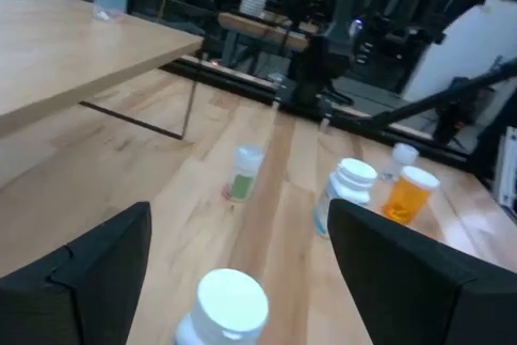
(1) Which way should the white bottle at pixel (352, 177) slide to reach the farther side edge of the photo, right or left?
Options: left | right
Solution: left
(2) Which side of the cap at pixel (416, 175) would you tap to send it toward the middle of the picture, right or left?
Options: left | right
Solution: right
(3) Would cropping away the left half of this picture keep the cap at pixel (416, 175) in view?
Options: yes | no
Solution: yes
